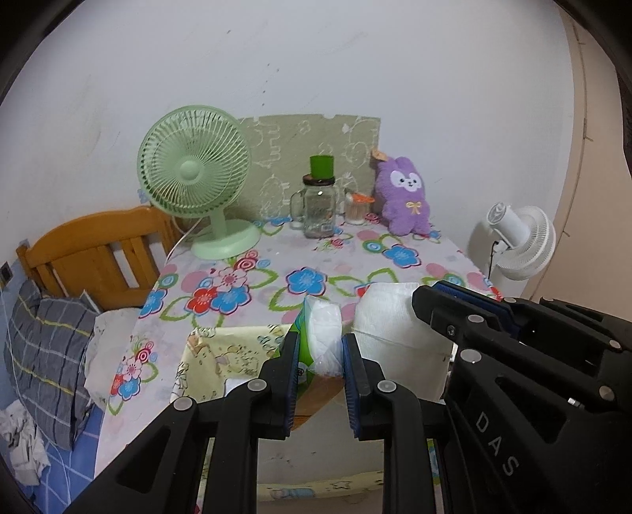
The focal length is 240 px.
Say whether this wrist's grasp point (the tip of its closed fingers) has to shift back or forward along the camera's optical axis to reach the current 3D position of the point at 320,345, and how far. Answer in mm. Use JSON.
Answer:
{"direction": "back", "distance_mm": 21}

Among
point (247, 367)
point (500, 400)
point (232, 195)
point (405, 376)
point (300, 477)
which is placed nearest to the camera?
point (500, 400)

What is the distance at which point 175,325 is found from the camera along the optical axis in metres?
0.343

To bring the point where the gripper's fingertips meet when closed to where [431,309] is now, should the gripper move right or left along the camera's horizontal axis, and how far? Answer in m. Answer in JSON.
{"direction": "right", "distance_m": 0.056}

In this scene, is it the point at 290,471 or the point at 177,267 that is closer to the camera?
the point at 290,471

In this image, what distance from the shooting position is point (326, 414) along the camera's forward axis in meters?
0.237

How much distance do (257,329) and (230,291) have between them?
217mm

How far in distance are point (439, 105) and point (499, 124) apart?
0.282 m

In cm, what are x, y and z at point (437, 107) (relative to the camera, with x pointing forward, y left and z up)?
(51.2, -34.5, 48.5)

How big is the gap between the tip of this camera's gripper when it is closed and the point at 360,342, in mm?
25

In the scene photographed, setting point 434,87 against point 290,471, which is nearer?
point 290,471

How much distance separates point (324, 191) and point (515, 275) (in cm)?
69.5

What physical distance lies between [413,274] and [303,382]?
0.402m

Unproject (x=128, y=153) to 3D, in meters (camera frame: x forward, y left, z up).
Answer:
(0.444, 0.514, 0.334)

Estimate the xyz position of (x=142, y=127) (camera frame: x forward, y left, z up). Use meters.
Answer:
(0.417, 0.459, 0.387)

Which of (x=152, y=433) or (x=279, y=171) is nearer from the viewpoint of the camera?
(x=152, y=433)

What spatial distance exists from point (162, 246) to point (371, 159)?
65.9 cm

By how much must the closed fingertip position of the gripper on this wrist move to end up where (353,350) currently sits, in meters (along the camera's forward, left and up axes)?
(-0.026, -0.016, 0.002)

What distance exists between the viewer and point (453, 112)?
0.520m

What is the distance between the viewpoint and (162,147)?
0.300 metres

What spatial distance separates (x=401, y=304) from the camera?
131 millimetres

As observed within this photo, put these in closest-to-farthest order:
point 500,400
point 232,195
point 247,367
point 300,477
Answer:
point 500,400
point 300,477
point 247,367
point 232,195

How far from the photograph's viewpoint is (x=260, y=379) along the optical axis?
80 mm

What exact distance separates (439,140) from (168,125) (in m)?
0.691

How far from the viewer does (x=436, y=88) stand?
474mm

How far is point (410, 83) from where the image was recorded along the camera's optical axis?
465 mm

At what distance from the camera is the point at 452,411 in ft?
0.193
